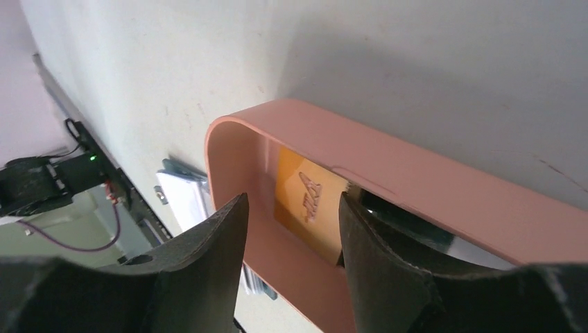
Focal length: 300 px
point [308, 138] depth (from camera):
11.8 centimetres
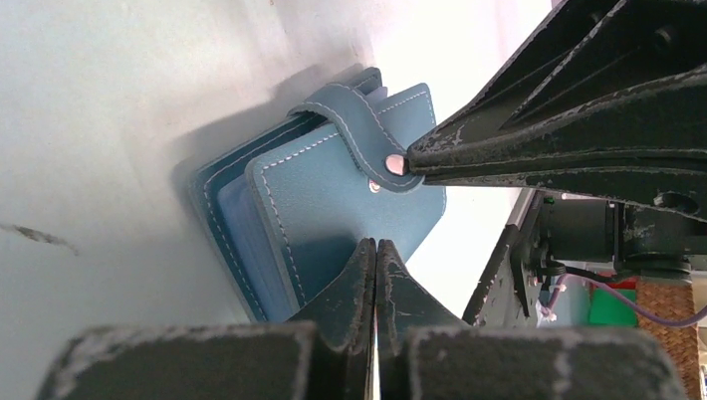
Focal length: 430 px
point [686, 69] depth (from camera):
10.2 centimetres
